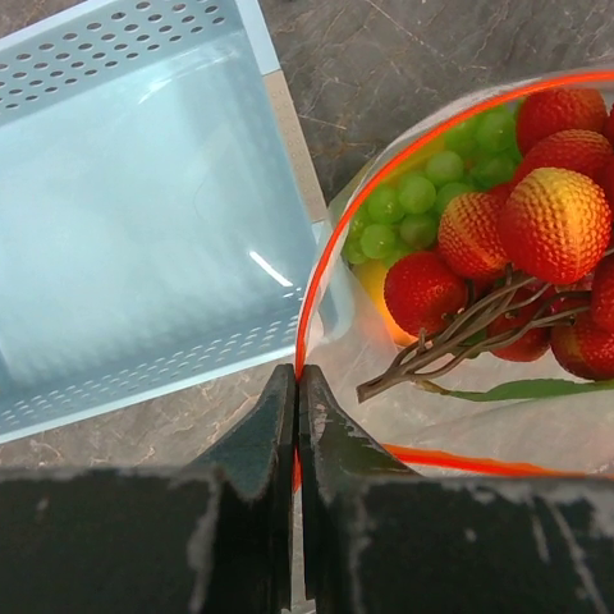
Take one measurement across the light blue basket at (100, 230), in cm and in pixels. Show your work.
Real span ≈ 20.9 cm
Edge pixels: (22, 31), (138, 401)
Apparent span = sqrt((138 - 22)^2 + (401 - 31)^2) = 388 px
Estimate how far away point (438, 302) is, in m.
0.20
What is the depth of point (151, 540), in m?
0.03
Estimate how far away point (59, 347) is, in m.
0.38
